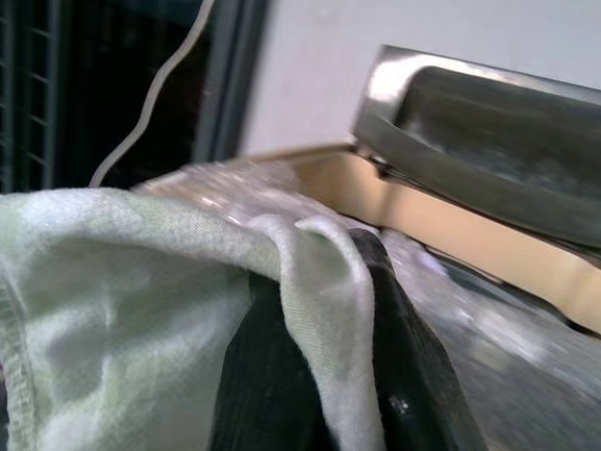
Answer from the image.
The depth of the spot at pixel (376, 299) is 68 mm.
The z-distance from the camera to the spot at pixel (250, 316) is 65 mm.
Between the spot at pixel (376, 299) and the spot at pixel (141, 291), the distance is 43 mm.
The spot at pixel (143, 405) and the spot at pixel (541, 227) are 486 mm apart.
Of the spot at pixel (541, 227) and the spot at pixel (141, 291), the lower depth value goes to the spot at pixel (141, 291).
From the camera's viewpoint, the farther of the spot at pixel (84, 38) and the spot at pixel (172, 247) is the spot at pixel (84, 38).
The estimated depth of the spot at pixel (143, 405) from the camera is 80 mm.
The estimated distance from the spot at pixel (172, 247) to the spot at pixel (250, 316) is 17 mm.
